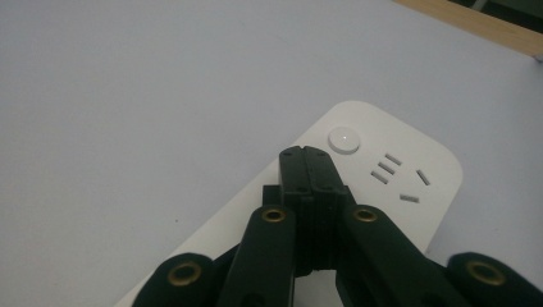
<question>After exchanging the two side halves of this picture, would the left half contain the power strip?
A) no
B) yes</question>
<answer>B</answer>
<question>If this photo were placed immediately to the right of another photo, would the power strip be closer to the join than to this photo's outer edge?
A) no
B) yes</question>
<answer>A</answer>
